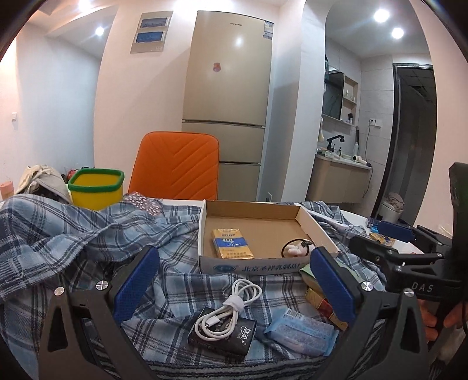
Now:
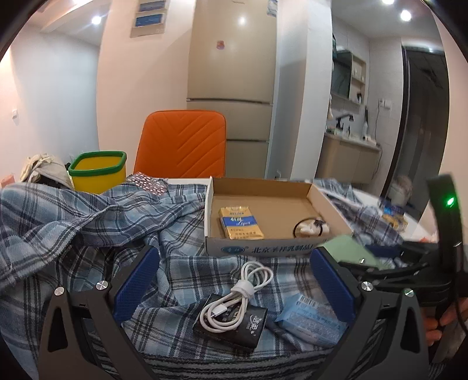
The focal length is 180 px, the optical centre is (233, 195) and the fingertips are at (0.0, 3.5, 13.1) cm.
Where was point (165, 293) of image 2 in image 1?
[162, 306]
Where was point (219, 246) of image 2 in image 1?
[212, 264]
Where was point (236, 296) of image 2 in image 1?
[227, 310]
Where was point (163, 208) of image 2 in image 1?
[159, 228]
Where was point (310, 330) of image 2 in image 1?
[297, 339]
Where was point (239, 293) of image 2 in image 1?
[231, 307]
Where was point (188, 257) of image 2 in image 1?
[183, 274]
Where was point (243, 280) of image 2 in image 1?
[234, 295]
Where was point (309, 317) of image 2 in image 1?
[296, 328]
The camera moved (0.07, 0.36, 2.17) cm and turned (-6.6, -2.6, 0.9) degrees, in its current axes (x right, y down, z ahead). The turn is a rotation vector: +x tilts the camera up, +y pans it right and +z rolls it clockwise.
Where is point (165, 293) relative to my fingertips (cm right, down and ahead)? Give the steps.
Same point in image 1: (162, 306)
Lens distortion: too large to triangulate
Depth ≈ 16.7 cm
Right of the camera ≈ -7.4 cm
Down from the camera ≈ 10.9 cm
Offset = (right, down, depth) - fingertips = (-7.4, 10.9, 16.7) - (0.0, 3.5, 13.1) = (-7.4, 7.4, 3.6) cm
Between the fingers? no
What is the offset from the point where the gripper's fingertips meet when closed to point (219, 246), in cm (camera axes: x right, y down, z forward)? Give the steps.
Same point in image 1: (212, 264)
Lens distortion: small
Corrected for the turn = (212, 264) rotated by (6.6, 2.6, -0.9) degrees = (222, 241)
Disparity in y = 241 - 246 = -5 px, too small to triangulate
Depth ≈ 22.8 cm
Right of the camera ≈ -1.7 cm
Down from the camera ≈ 6.7 cm
Offset = (right, down, depth) - fingertips = (-1.7, 6.7, 22.8) - (0.0, 3.5, 13.1) = (-1.7, 3.2, 9.7) cm
Between the fingers? no
